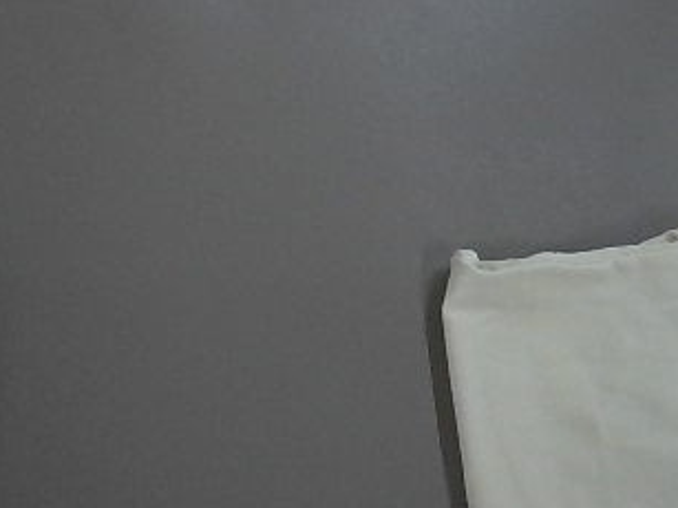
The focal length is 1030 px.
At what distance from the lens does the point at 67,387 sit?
0.310 metres

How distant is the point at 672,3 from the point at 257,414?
0.248 meters

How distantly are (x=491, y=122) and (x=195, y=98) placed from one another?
109 millimetres

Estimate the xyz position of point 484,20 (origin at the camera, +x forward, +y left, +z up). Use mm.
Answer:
(392, -57, 91)

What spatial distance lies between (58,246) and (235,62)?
0.088 metres

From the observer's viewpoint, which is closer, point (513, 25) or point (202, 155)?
point (202, 155)

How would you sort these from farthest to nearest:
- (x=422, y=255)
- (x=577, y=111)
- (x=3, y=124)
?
(x=577, y=111)
(x=422, y=255)
(x=3, y=124)

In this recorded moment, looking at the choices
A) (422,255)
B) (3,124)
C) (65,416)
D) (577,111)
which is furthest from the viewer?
(577,111)

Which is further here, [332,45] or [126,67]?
[332,45]

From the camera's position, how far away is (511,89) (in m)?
0.385

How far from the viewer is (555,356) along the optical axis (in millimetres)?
349

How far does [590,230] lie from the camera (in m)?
0.374

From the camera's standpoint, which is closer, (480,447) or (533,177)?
(480,447)

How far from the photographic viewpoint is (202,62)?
0.354m

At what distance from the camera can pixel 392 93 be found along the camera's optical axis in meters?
0.370

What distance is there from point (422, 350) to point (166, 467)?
0.293 ft

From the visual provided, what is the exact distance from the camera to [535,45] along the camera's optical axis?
0.394 m

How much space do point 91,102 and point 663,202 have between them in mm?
212

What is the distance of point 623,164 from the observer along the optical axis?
387 millimetres

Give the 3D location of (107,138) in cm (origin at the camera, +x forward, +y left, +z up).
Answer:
(33.7, 7.5, 3.8)

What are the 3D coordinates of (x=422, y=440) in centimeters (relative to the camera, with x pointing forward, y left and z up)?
(33.2, -2.7, -5.9)

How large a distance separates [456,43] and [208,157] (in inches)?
4.25

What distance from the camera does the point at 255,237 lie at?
1.113 ft
